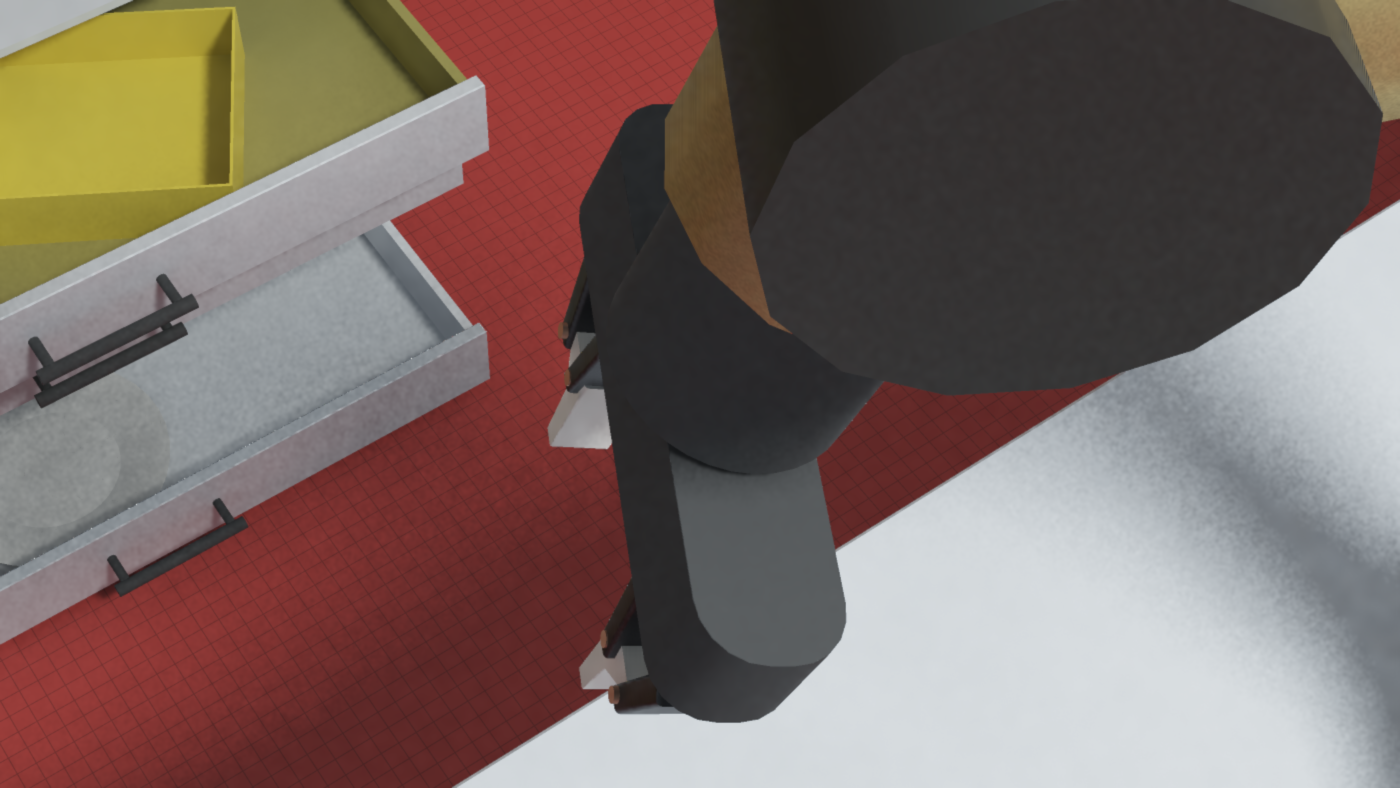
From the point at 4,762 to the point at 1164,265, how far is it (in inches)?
56.99

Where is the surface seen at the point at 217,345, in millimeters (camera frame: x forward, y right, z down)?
(1848, -428, -43)

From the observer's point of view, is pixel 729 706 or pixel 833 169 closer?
pixel 833 169

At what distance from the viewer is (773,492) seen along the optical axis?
475 mm

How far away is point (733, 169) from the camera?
1.301 ft

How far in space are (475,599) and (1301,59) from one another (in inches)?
57.17

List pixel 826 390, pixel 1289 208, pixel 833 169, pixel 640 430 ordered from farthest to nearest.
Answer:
pixel 640 430
pixel 826 390
pixel 1289 208
pixel 833 169

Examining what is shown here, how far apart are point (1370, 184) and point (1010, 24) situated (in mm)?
82

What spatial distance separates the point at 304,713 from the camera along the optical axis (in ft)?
5.467

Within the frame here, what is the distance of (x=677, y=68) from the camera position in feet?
6.791

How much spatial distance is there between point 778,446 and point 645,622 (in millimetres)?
53

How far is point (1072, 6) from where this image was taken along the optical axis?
1.007ft

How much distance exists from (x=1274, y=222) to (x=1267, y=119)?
2.9 centimetres

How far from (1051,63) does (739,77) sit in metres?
0.061

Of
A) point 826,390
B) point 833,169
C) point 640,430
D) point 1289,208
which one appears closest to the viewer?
point 833,169

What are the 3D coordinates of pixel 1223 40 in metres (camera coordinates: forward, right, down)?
(0.317, 0.080, -0.054)

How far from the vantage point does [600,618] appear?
172.5 centimetres

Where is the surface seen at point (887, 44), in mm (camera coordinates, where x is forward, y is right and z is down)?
(316, 28, -53)

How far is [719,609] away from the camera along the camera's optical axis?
454mm

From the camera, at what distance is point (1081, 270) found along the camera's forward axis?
0.363m

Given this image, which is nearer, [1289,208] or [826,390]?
[1289,208]

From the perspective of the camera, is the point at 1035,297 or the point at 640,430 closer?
the point at 1035,297

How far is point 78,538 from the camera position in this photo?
1654mm
